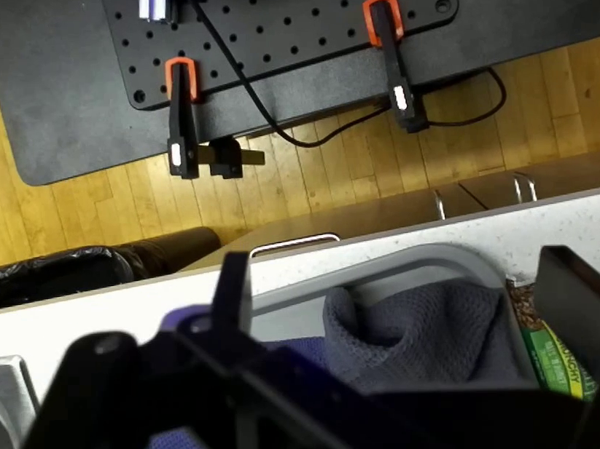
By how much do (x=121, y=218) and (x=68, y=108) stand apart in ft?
3.198

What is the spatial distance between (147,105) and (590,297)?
44.0cm

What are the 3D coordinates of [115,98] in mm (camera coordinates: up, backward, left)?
(121, -507, 178)

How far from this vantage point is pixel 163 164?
1.402 meters

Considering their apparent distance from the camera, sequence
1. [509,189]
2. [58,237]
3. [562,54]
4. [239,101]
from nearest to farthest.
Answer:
[239,101] → [509,189] → [562,54] → [58,237]

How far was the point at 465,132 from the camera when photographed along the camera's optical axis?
122.7 centimetres

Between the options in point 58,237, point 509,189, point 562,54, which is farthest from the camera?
point 58,237

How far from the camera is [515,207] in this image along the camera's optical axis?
0.429 m

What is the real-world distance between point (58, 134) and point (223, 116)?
0.567 ft

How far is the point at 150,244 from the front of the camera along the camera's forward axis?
1049 millimetres

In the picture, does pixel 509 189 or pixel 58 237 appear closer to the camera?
pixel 509 189

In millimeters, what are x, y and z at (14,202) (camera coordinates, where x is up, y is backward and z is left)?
(63, -1509, 816)

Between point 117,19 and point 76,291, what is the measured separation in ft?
1.984

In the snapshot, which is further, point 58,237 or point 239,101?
point 58,237

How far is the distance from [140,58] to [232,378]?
45.1cm

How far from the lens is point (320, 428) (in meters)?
0.078

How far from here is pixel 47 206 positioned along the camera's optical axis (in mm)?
1490

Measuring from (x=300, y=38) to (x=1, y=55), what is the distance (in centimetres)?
30.7

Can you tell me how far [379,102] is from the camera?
491 mm

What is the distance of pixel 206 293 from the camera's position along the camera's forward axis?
1.558 feet

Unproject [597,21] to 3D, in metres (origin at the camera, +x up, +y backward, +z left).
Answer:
(0.161, -0.419, -0.235)

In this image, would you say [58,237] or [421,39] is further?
[58,237]

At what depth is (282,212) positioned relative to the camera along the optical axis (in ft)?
4.451
